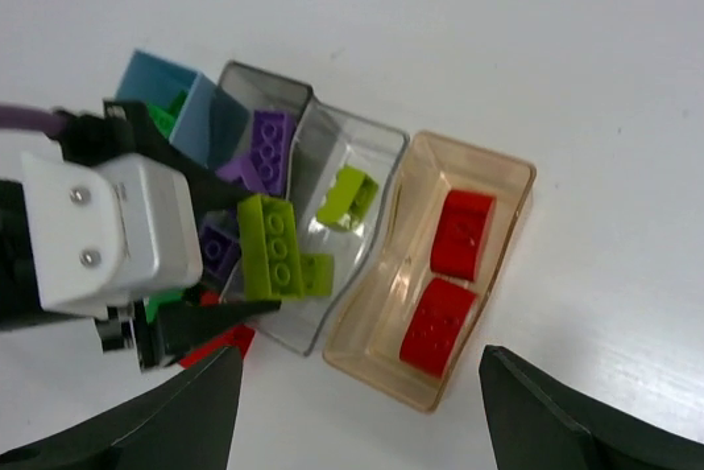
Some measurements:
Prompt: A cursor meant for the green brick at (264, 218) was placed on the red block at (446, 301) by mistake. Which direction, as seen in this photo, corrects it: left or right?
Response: left

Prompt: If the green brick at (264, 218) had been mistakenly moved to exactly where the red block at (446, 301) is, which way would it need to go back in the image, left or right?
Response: left

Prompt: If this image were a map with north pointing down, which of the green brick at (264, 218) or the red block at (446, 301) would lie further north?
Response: the red block

